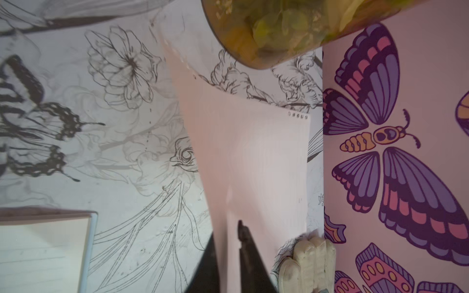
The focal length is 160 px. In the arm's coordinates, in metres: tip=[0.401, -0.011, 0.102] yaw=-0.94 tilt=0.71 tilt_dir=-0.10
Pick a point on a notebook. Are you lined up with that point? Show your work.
Notebook: at (44, 243)
Spot straight below the gripper: (188, 197)
Gap right in the image ≈ -0.107 m
Gap up in the image ≈ -0.020 m
Image right, in the arm's axes = (cos(yaw), sin(yaw)) = (cos(-0.94), sin(-0.94)) = (0.590, -0.808)
Image up, in the arm's axes = (-sin(yaw), cos(yaw)) = (0.808, 0.590)
Move = gap right × image right + gap up × image up = -0.107 × (0.590, -0.808) + (-0.020) × (0.808, 0.590) = (-0.079, 0.075) m
Target = tip + move = (0.401, -0.011) + (-0.079, 0.075) = (0.322, 0.064) m
Length of the move = √((-0.079)² + 0.075²) = 0.109 m
Lined up (within 0.02 m)? 0.109 ≥ 0.02, so no
